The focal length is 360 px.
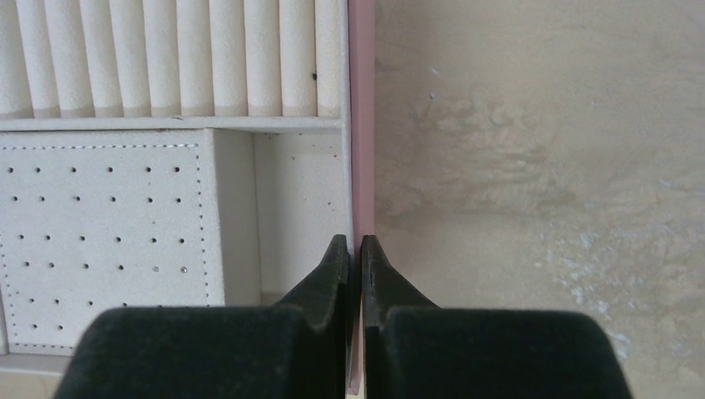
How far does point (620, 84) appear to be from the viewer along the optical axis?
180mm

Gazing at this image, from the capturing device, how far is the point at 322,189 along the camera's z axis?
0.17m

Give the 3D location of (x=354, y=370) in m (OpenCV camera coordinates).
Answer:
(-0.001, 0.046, 0.101)

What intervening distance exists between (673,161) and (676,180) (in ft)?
0.03

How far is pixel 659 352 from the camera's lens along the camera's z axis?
0.20 meters

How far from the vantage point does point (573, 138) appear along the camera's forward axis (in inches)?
7.34

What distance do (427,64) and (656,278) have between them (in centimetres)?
16.9

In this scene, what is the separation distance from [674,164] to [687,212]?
27mm

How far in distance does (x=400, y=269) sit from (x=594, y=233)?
107mm

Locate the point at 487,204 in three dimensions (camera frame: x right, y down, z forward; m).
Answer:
(0.070, -0.001, 0.198)

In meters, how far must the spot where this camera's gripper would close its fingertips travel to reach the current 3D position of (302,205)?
0.04

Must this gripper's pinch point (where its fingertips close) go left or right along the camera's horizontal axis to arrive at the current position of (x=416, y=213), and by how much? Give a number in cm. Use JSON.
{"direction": "right", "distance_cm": 3.4}

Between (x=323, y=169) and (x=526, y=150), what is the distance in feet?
0.35

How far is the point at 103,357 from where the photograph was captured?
0.104ft

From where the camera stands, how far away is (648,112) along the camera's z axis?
0.591ft

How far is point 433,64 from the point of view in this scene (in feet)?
0.62

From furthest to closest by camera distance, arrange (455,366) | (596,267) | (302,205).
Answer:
(596,267), (302,205), (455,366)

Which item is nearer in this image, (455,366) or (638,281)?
(455,366)

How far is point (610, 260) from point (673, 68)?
3.97 inches

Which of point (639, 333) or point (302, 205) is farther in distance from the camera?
point (639, 333)

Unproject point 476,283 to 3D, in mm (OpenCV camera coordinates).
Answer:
(67, 45, 206)

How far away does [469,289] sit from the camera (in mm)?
207

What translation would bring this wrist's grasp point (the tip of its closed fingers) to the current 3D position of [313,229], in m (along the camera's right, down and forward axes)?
(-0.021, -0.003, 0.028)

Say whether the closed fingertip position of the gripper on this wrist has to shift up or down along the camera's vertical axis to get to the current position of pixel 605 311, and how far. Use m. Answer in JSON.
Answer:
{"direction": "down", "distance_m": 0.044}

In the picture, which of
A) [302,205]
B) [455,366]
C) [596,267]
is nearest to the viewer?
[455,366]

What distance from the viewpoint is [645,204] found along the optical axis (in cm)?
18.8
